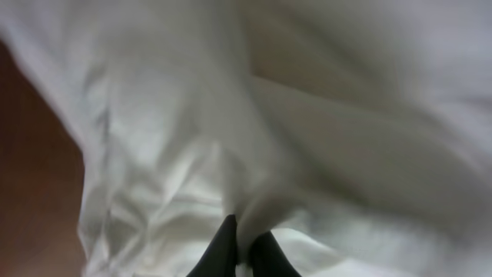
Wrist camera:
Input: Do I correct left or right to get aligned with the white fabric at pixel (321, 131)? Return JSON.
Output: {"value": "right"}
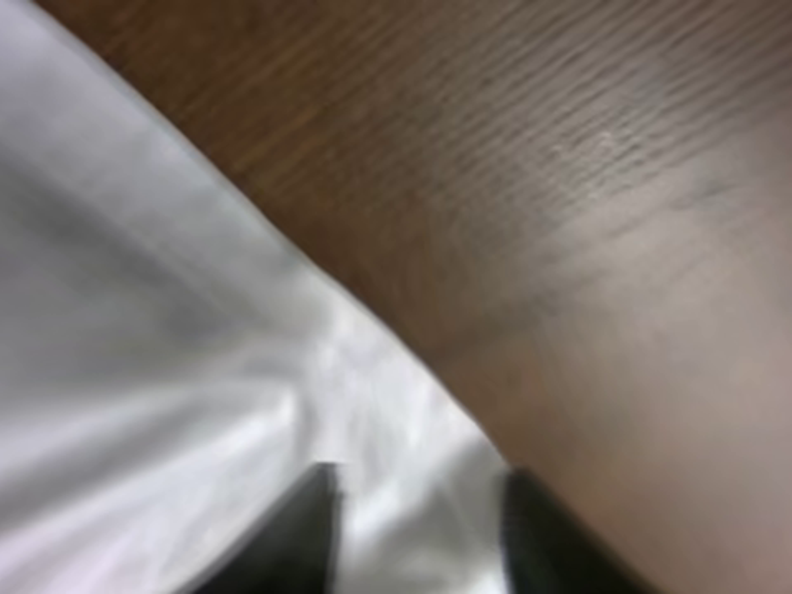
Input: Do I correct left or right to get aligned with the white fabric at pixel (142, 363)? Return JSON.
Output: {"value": "left"}
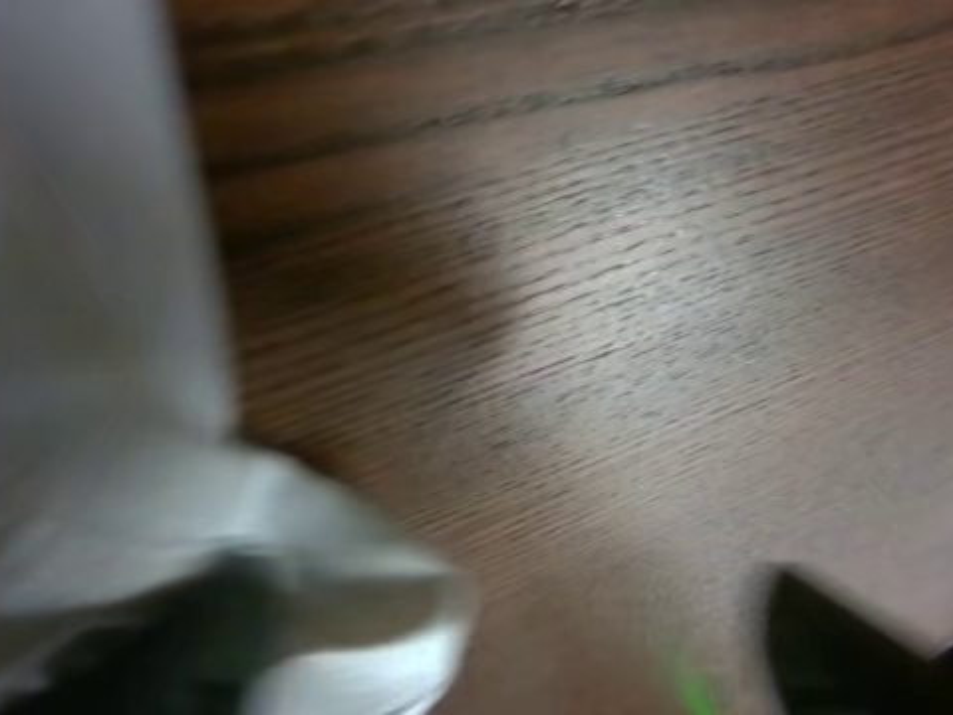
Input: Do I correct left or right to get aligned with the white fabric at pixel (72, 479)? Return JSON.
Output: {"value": "left"}
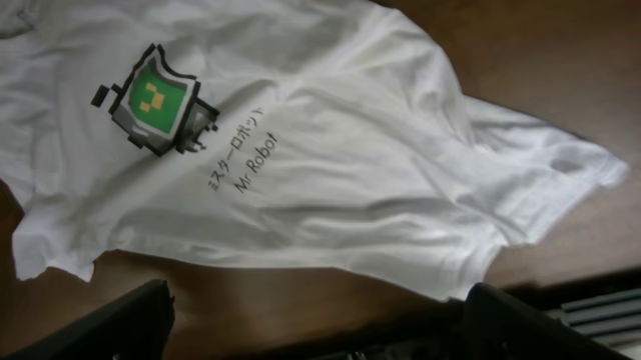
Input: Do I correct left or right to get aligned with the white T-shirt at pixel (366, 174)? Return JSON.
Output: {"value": "right"}
